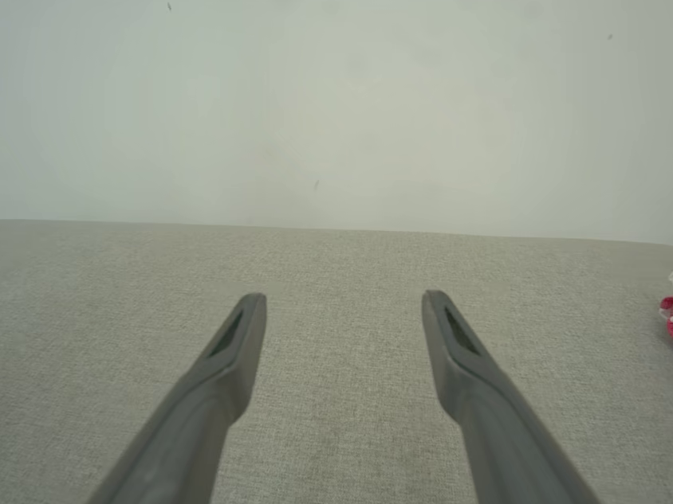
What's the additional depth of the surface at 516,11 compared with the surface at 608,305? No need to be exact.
In this image, the surface at 516,11 is behind the surface at 608,305 by roughly 0.19 meters.
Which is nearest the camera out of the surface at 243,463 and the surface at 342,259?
Between the surface at 243,463 and the surface at 342,259, the one closer to the camera is the surface at 243,463.
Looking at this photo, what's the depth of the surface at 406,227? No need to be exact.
The depth at the surface at 406,227 is 0.62 meters.
